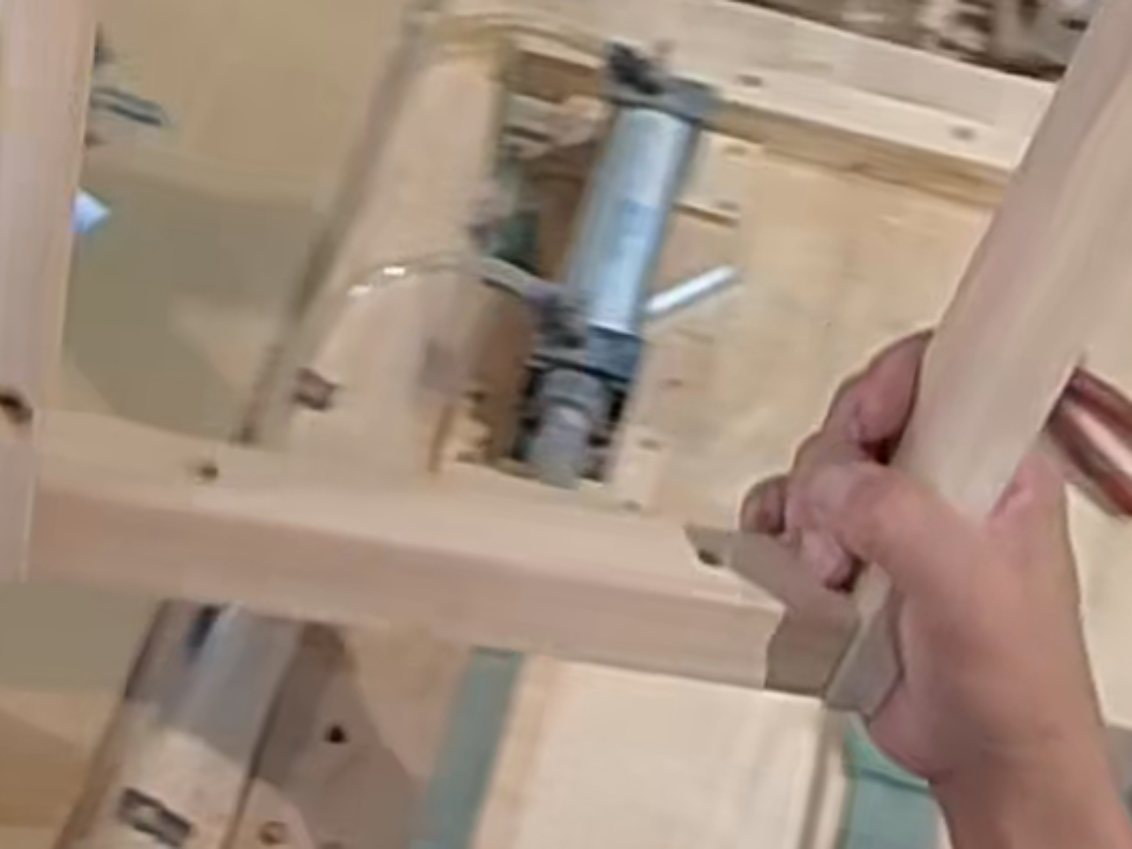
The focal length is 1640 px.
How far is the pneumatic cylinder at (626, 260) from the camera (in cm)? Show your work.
Endpoints: (697, 82), (561, 486)
Actual size: about 24.1 cm
Size in the image = sqrt((697 - 561)^2 + (486 - 82)^2) = 426 px
Distance = focal length * actual size / size in the image = 1640 * 24.1 / 426 = 92.8 cm
